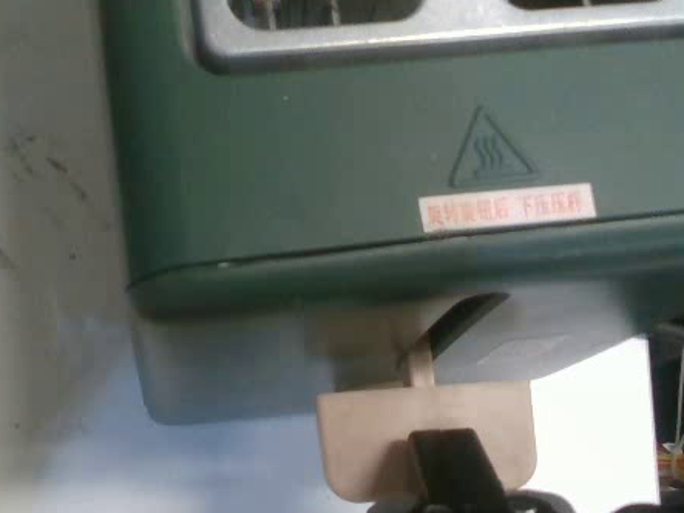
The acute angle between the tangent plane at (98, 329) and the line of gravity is 90 degrees.
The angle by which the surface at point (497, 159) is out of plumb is 88 degrees.
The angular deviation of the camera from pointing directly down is 21 degrees.
